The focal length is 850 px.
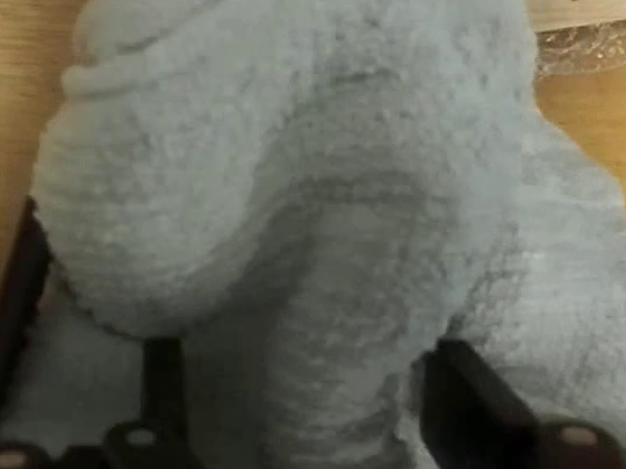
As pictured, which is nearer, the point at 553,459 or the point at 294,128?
the point at 553,459

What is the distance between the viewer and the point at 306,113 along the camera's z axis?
0.487 ft

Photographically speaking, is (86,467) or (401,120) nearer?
(86,467)

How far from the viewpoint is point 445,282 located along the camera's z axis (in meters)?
0.15

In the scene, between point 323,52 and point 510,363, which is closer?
point 323,52

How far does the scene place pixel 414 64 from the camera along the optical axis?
145 millimetres

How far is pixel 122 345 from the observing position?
0.16 metres

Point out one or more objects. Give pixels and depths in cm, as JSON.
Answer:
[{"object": "cloth", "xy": [221, 142], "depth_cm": 14.4}]

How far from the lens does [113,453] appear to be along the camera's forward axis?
11.6 cm

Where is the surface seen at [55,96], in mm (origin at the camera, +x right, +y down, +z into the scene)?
(-86, -47, 278)

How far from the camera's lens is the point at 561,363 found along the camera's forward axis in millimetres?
172

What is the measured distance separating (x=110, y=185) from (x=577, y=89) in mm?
236

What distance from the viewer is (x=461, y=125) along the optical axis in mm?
147

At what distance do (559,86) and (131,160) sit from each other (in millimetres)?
229

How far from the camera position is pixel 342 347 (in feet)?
0.50

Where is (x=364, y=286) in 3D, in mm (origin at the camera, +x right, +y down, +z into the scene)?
(8, 9, 151)

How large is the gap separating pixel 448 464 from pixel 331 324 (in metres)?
0.04
